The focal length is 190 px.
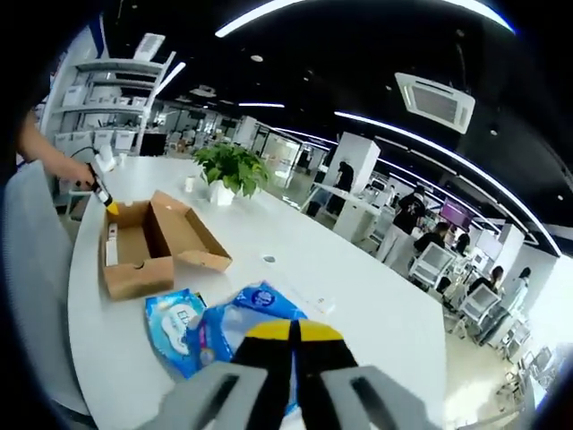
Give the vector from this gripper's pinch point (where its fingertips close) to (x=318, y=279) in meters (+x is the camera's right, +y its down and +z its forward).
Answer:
(0.066, 0.101, 0.476)

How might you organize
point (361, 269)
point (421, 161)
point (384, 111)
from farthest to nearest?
point (421, 161)
point (384, 111)
point (361, 269)

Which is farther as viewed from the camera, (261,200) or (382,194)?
(382,194)

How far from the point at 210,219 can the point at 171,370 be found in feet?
1.952

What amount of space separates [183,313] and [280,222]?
70.8cm

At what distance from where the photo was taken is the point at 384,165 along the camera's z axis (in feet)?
18.336

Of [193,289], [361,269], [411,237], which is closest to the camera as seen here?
[193,289]

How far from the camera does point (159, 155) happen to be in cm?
221.8

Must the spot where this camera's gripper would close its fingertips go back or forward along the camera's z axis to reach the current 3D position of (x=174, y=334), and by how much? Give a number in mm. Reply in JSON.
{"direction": "forward", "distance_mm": 93}

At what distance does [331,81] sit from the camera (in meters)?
2.562

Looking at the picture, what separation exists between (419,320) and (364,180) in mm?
5678

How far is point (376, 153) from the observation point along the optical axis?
209.31 inches

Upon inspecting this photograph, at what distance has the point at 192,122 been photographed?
4991mm

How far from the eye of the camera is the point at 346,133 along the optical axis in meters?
5.280

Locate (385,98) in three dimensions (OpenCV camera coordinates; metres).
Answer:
(1.515, -2.210, 2.313)

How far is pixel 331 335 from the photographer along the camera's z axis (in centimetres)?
8.8

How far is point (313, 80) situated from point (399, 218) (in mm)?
2924

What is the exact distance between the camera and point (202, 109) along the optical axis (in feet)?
16.273

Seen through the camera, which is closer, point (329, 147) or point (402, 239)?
point (402, 239)

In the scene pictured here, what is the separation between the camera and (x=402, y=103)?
215.6 cm

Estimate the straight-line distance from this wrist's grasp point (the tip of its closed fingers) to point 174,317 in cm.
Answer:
26.2

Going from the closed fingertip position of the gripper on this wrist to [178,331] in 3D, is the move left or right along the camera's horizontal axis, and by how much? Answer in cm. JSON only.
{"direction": "left", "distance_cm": 19.7}

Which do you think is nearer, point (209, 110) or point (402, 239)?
point (402, 239)

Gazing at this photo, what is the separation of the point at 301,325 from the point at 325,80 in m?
3.751

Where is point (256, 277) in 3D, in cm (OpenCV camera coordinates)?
(-10.3, 12.5, 49.8)

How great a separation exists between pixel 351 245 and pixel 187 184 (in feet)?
3.076

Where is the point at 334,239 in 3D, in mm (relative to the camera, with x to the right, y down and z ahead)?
(216, 45, 1009)
